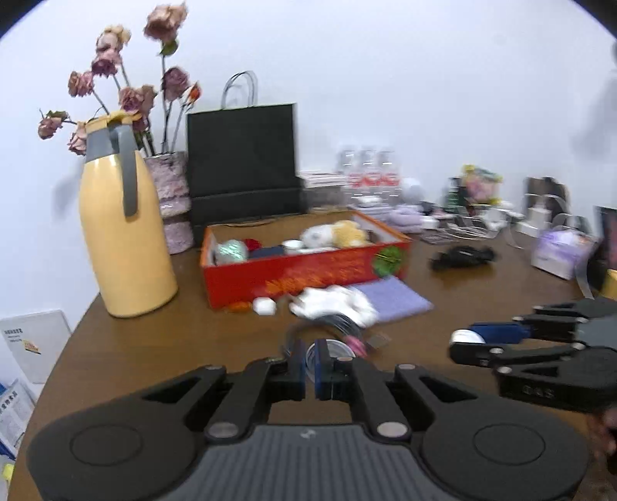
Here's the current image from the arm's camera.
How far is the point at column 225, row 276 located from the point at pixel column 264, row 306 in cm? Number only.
6.9
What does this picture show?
It shows a robot gripper's view of a cluttered brown table in front of a white wall.
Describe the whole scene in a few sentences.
A brown table stands against a white wall, with a yellow jug, a vase of dried flowers, a black bag and a red open box of small items on it. More clutter, including clear bottles and cables, sits toward the back and right of the table. Black gripper parts fill the bottom of the view, and another dark gripper reaches in from the right.
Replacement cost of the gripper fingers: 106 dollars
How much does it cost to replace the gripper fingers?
Replacing the gripper fingers costs 106 dollars.
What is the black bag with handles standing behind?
The black bag is standing behind the red open box.
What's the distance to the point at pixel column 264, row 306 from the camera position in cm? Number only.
39.4
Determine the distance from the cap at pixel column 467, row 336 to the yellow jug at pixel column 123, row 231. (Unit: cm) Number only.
42.1
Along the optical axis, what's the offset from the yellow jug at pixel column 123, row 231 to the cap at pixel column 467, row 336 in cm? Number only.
-13.8
